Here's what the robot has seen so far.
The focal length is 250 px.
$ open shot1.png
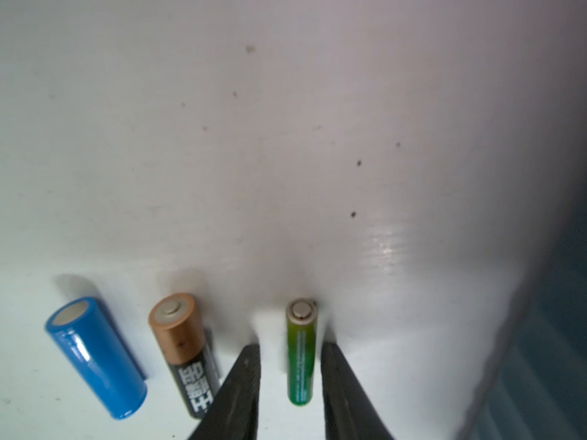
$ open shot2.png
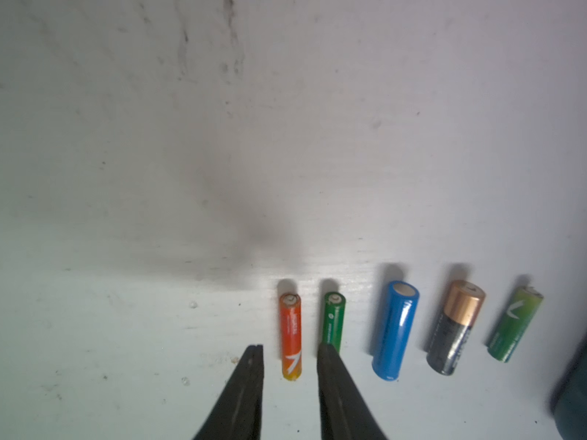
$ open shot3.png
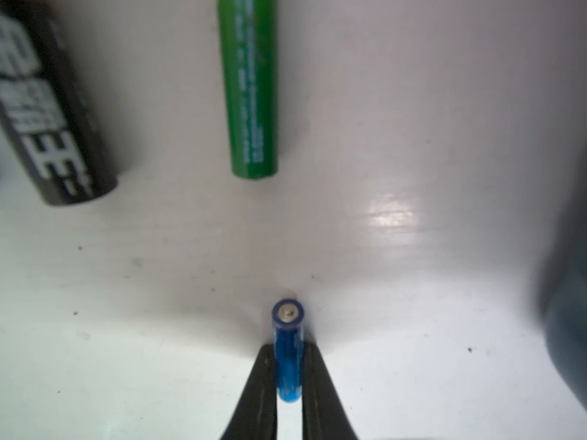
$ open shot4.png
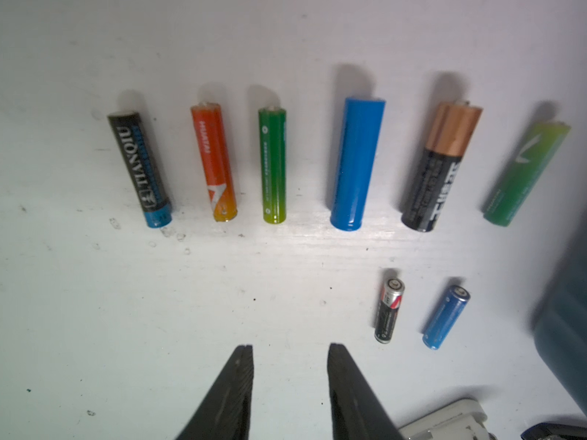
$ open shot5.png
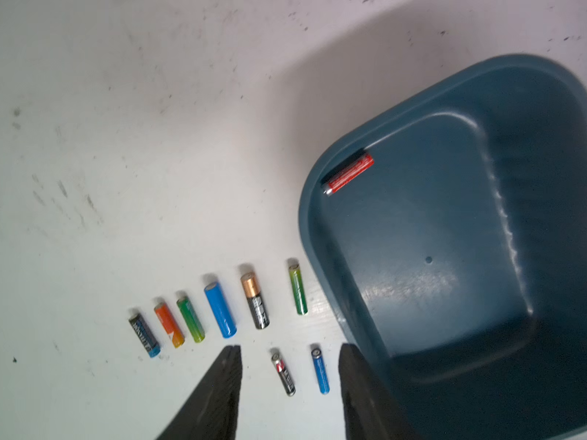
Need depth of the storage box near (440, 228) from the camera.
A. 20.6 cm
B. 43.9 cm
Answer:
A.
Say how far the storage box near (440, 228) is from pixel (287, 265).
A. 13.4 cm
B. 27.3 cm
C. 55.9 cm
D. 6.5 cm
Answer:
A.
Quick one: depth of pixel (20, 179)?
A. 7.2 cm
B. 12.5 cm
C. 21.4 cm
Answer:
C.
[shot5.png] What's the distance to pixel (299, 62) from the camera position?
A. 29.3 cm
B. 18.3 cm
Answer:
B.
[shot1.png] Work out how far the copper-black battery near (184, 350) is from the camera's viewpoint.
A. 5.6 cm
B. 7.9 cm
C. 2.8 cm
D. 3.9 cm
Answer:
B.
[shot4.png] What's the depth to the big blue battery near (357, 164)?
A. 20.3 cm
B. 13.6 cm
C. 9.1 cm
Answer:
C.
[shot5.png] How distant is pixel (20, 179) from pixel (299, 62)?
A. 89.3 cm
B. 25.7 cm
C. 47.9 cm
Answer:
B.
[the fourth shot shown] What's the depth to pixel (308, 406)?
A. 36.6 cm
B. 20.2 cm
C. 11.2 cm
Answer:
B.
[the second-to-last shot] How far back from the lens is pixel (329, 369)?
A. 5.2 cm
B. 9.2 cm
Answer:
B.
